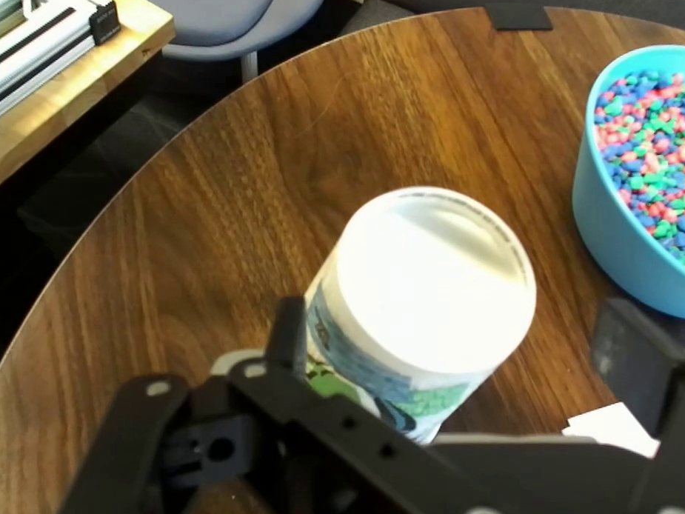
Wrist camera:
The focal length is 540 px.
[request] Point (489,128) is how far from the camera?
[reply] Approximately 13.6 inches
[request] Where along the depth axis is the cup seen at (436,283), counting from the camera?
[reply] Approximately 6.0 inches
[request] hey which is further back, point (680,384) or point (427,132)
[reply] Point (427,132)
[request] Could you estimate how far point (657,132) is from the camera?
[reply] Approximately 12.5 inches
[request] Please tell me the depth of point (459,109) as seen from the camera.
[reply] Approximately 13.7 inches
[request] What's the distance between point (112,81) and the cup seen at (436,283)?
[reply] Approximately 22.4 inches
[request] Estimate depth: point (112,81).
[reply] Approximately 23.7 inches
